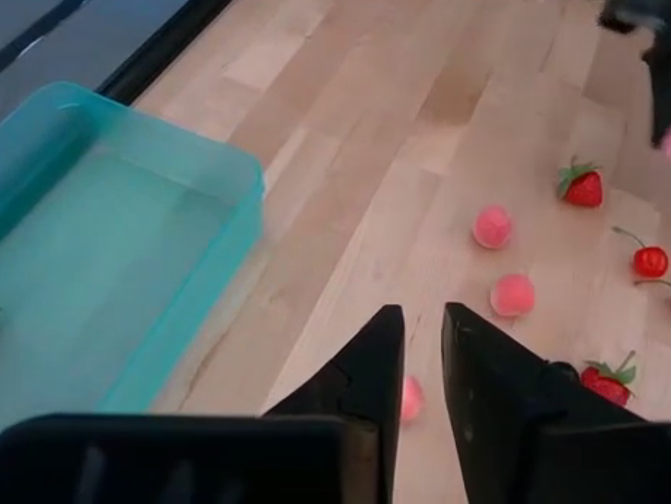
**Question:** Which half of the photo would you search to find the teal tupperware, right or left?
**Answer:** left

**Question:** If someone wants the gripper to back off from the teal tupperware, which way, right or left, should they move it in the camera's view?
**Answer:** right

